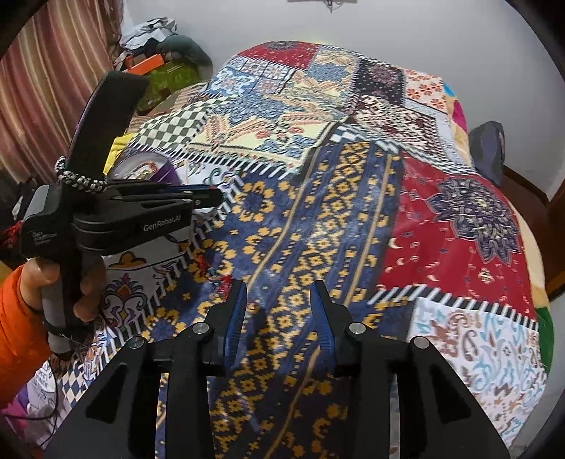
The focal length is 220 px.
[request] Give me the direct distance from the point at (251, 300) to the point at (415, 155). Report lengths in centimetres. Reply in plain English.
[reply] Taking depth into account, the point at (251, 300) and the point at (415, 155) are 26.6 cm apart.
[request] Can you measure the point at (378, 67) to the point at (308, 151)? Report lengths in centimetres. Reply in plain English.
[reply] The 3D distance between the point at (378, 67) and the point at (308, 151) comes to 53.5 cm.
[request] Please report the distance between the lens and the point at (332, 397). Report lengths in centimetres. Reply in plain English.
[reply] The point at (332, 397) has a depth from the camera of 9.0 cm.
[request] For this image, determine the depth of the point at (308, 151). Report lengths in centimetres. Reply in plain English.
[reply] The point at (308, 151) appears at a camera distance of 19.9 cm.
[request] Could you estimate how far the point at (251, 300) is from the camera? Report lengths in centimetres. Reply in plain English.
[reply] Relative to the camera, the point at (251, 300) sits at a depth of 15.3 cm.
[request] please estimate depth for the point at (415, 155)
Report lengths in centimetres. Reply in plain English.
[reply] Along the camera's viewing axis, the point at (415, 155) is 23.3 cm out.
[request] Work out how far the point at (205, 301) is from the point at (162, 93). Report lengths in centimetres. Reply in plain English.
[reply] Measured point to point, the point at (205, 301) and the point at (162, 93) are 137.2 cm apart.
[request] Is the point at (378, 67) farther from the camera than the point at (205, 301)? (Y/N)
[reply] Y
